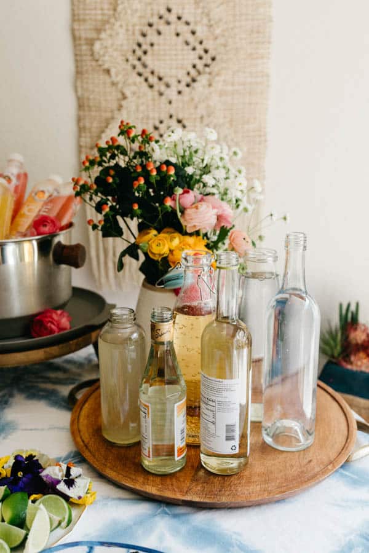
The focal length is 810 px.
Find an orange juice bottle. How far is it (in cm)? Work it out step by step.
Location: (34, 204)
Edges: (10, 236), (56, 175)
Span in pixels = √((56 − 10)² + (236 − 175)²) = 76 px
Physical span ≈ 13.1 cm
Depth = focal length × physical span ÷ span in pixels = 810 × 13.1 ÷ 76 = 139.6 cm
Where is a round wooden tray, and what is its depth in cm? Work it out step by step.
Location: (216, 488)
Edges: (88, 461), (346, 458)
Span in pixels = √((346 − 88)² + (461 − 458)²) = 258 px
Physical span ≈ 35.0 cm
Depth = focal length × physical span ÷ span in pixels = 810 × 35.0 ÷ 258 = 109.9 cm
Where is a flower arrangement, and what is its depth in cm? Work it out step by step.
Location: (170, 196)
Edges: (72, 179), (286, 218)
Span in pixels = √((286 − 72)² + (218 − 179)²) = 218 px
Physical span ≈ 32.7 cm
Depth = focal length × physical span ÷ span in pixels = 810 × 32.7 ÷ 218 = 121.5 cm
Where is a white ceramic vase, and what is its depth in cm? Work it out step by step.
Location: (150, 302)
Edges: (146, 353), (157, 288)
Span in pixels = √((157 − 146)² + (353 − 288)²) = 66 px
Physical span ≈ 9.9 cm
Depth = focal length × physical span ÷ span in pixels = 810 × 9.9 ÷ 66 = 121.5 cm
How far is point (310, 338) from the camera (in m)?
1.142
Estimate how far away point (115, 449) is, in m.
1.145
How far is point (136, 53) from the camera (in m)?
1.632
